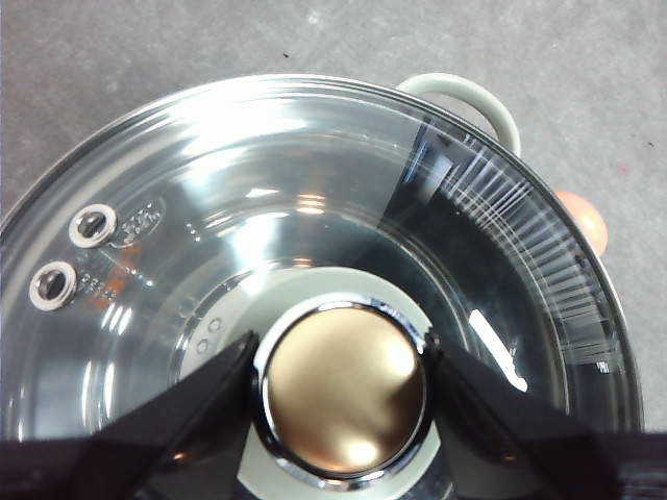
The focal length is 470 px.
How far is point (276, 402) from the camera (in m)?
0.11
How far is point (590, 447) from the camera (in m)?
0.06
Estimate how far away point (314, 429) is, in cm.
10.6
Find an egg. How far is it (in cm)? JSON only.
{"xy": [582, 208], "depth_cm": 32.2}
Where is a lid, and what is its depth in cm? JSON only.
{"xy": [242, 198], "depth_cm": 19.5}
